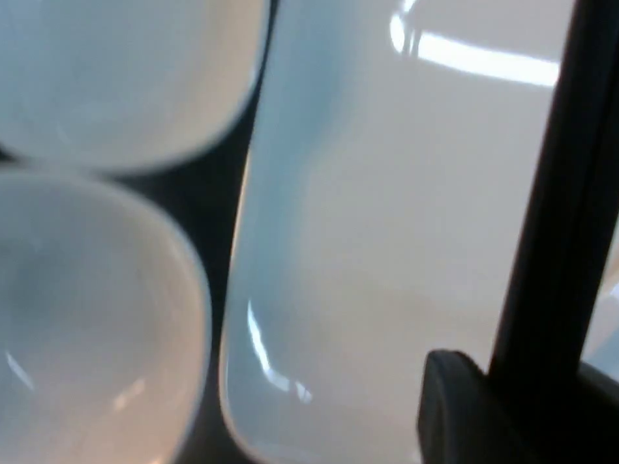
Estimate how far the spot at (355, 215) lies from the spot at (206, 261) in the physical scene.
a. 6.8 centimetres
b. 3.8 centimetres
a
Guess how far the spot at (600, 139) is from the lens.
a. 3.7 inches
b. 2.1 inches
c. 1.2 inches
a
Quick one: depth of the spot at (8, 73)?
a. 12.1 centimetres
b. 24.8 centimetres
b
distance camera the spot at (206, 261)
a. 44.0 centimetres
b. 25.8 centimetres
b
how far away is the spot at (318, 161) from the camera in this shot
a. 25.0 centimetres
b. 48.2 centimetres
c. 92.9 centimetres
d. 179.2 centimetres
a
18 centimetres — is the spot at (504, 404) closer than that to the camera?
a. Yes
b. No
a
